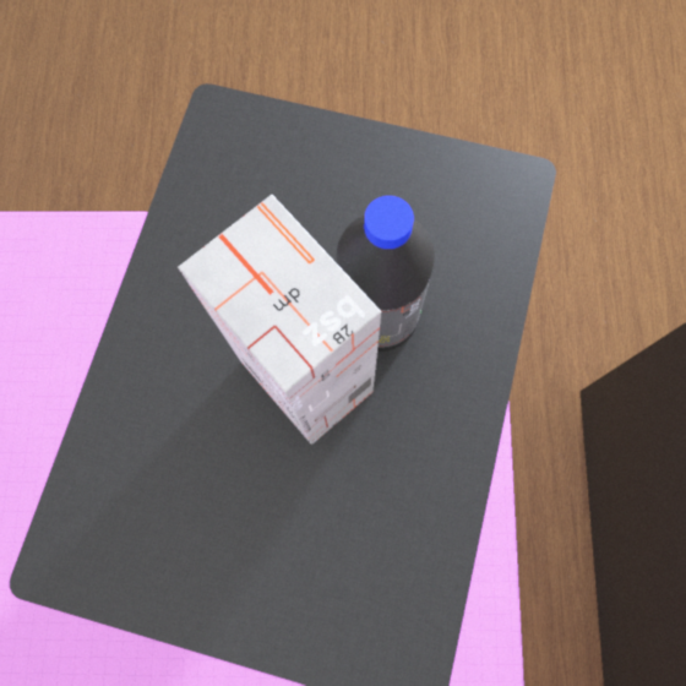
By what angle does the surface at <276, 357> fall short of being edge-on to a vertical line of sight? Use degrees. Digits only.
90
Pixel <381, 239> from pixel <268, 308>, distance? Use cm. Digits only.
8.8
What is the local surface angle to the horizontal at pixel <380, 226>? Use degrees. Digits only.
0
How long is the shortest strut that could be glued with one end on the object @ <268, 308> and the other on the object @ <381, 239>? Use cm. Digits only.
1.7
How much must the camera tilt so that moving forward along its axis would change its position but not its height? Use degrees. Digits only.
74
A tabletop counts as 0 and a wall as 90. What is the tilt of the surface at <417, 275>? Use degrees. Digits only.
61
